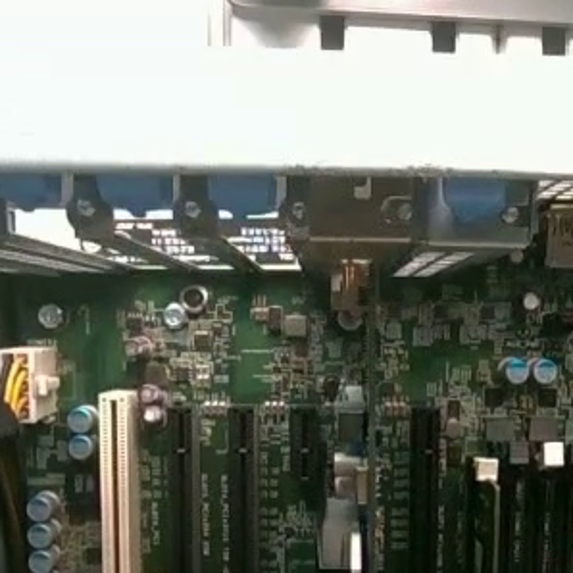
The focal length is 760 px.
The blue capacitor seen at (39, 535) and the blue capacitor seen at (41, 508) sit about 0.9 centimetres from each other.
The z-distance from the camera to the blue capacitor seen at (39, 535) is 25.0 centimetres.
